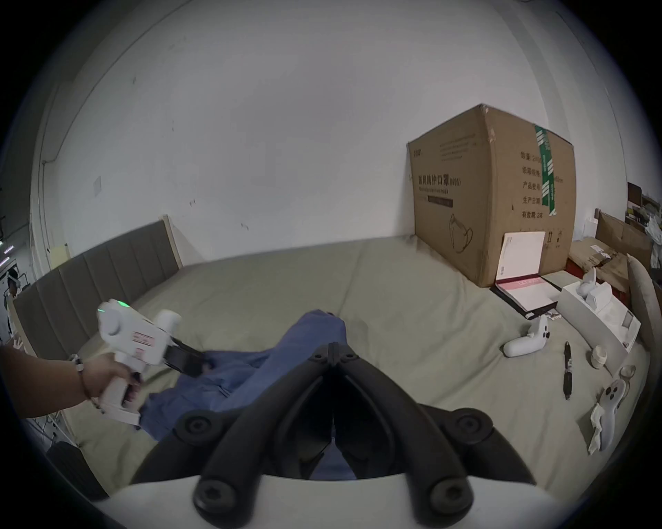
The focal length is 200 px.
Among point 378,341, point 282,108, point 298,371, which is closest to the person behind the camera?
point 298,371

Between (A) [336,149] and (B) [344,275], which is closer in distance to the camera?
(B) [344,275]

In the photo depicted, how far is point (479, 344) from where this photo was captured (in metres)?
0.275

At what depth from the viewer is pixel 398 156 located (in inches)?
33.94

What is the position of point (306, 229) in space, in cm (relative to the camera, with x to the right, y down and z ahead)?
(-13.2, -18.8, 101.6)

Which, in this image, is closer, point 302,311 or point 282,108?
point 302,311

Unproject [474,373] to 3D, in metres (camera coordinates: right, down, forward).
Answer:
(0.229, 0.175, 0.225)

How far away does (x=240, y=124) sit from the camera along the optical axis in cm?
80.2

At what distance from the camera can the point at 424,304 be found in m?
0.423

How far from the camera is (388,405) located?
5.5 cm

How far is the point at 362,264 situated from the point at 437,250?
0.336 metres

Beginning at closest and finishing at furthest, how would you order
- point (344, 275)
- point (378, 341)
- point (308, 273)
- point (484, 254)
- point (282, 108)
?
1. point (378, 341)
2. point (484, 254)
3. point (344, 275)
4. point (308, 273)
5. point (282, 108)

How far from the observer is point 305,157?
2.884ft

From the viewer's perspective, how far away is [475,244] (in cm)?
46.3

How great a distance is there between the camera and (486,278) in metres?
0.435

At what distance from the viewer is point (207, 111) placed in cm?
75.3

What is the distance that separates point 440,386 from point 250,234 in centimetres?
107.4

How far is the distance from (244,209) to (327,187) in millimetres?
466

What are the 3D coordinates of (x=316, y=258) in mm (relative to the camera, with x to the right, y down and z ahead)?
(-61, -28, 834)

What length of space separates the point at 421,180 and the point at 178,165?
1.390 metres

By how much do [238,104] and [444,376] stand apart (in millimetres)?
1357

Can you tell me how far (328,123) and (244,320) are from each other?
942 millimetres

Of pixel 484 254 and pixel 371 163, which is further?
pixel 371 163
